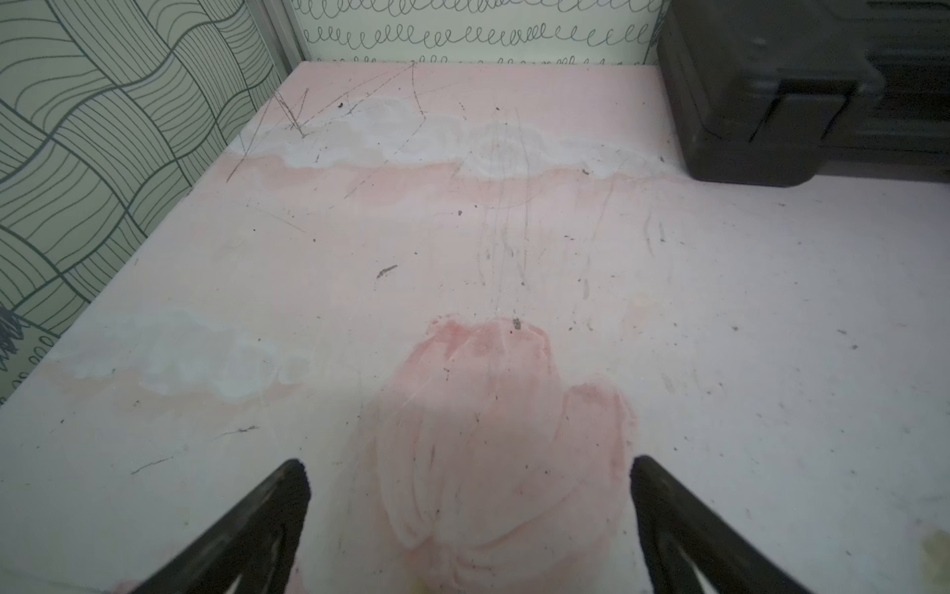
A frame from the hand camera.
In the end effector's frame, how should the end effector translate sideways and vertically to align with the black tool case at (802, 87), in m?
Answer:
It's 0.174 m to the right and 0.098 m up in the gripper's frame.
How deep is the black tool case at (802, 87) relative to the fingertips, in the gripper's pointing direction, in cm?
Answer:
Estimated 13.5 cm.
